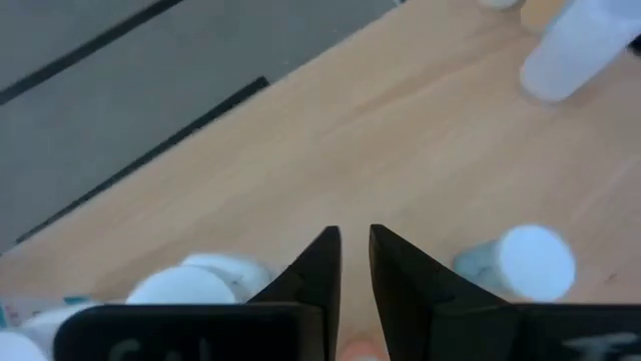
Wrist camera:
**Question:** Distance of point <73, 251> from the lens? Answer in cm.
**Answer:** 18.4 cm

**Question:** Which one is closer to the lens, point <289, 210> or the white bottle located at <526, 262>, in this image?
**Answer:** the white bottle located at <526, 262>

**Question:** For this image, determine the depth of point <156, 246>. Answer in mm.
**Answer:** 182 mm

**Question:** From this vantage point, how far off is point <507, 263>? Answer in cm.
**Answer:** 11.3 cm

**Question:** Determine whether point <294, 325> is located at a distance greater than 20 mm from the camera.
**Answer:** yes

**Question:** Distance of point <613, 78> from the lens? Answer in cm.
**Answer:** 19.3 cm

